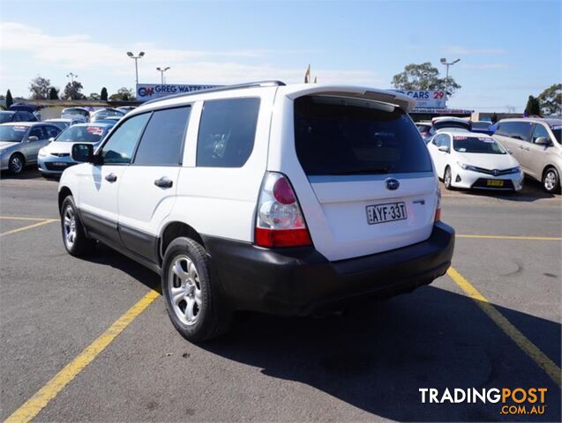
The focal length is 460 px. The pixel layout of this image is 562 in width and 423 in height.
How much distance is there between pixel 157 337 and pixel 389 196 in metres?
2.06

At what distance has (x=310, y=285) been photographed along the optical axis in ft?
9.12

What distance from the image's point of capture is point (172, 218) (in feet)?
11.5

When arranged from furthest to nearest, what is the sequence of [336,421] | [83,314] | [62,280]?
[62,280]
[83,314]
[336,421]

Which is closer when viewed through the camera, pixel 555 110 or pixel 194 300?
pixel 194 300

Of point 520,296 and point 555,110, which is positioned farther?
point 555,110

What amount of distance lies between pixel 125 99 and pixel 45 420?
7748 centimetres

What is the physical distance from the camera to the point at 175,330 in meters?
3.69

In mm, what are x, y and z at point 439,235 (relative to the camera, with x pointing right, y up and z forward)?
(1248, -191, 3625)

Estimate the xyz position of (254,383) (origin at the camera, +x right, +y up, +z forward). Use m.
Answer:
(-0.17, -1.11, 2.98)

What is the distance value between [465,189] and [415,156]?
9.39 metres

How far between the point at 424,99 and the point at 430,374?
4446 cm

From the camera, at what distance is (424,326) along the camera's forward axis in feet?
12.6

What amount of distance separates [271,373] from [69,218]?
12.4 ft

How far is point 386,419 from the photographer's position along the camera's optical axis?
2.65 metres

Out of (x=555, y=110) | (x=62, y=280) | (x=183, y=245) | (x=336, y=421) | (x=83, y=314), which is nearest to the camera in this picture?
(x=336, y=421)

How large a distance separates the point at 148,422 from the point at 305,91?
2.22m

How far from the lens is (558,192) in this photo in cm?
1247

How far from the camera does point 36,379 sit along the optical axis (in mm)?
3000

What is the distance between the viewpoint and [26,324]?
12.5ft

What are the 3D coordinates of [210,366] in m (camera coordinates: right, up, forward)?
(-0.49, -1.07, 3.18)

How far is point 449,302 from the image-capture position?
439 centimetres

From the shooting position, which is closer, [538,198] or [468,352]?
[468,352]
